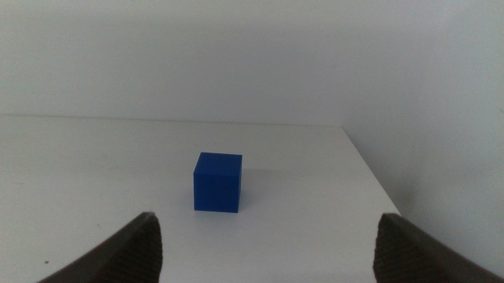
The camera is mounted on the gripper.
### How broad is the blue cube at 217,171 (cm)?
5.2 cm

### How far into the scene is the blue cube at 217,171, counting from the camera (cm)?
39.8 cm

